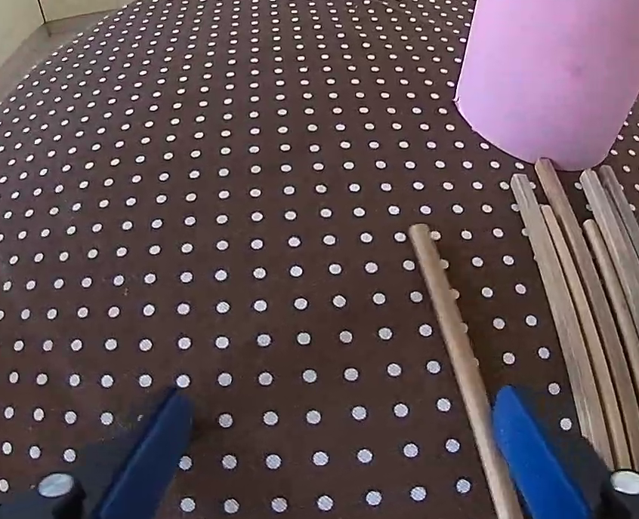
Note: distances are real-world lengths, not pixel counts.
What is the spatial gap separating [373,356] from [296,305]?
2.6cm

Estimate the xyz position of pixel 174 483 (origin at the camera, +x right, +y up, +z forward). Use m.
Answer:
(-0.036, -0.054, 0.101)

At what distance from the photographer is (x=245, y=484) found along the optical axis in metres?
0.102

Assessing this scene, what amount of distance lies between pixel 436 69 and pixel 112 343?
0.600ft

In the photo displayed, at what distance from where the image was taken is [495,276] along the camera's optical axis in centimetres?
13.7

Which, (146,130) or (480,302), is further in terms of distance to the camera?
(146,130)

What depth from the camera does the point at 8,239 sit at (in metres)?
0.145

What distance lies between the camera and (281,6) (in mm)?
248

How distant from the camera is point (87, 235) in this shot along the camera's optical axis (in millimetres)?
145

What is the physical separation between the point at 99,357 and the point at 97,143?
97 millimetres

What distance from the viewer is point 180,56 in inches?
8.38

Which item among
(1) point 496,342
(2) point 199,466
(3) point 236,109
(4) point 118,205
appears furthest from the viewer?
(3) point 236,109

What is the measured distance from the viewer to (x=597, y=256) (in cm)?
13.9

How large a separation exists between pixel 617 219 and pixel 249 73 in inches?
6.56

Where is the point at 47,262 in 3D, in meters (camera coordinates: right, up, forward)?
(-0.092, -0.001, 0.139)

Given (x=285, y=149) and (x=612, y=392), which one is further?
(x=285, y=149)

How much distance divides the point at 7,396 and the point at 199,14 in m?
0.228

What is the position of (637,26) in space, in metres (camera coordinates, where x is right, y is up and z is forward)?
(0.108, 0.082, 0.119)

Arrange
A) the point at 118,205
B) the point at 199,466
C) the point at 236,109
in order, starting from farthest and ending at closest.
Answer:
the point at 236,109 → the point at 118,205 → the point at 199,466

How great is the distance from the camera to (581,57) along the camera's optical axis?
0.135m

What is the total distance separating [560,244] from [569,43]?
0.233ft

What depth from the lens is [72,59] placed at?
22.0 cm

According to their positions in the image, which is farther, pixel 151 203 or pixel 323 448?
pixel 151 203
